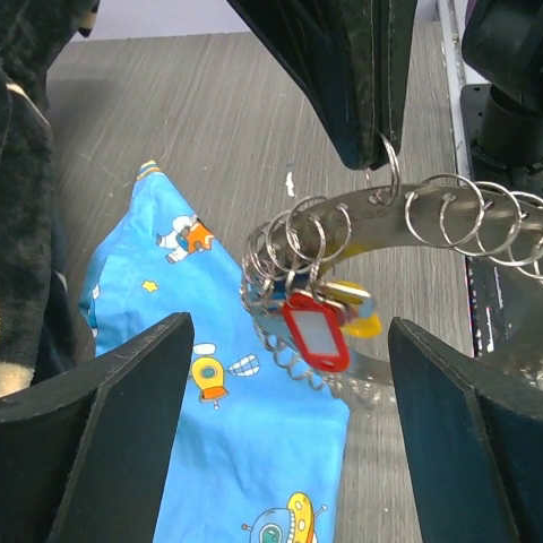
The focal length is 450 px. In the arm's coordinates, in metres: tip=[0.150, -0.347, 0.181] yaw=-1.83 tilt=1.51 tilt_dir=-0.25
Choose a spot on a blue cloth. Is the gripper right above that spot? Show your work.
Blue cloth: at (256, 460)
Where the gripper would land: (327, 444)
Error right in the image ≈ -0.045 m
Error up in the image ≈ -0.008 m
Image right, in the arm's axes = (cos(yaw), sin(yaw)) = (cos(-1.83), sin(-1.83)) = (-0.256, -0.967)
Image up, in the arm's axes = (-sin(yaw), cos(yaw)) = (0.967, -0.256)
Move = error right × image right + error up × image up = -0.045 × (-0.256, -0.967) + (-0.008) × (0.967, -0.256) = (0.004, 0.046) m
New position = tip + move = (0.150, -0.347) + (0.004, 0.046) = (0.154, -0.301) m
Length of the move = √(0.004² + 0.046²) = 0.046 m
Lined up (within 0.02 m)? 0.046 ≥ 0.02, so no
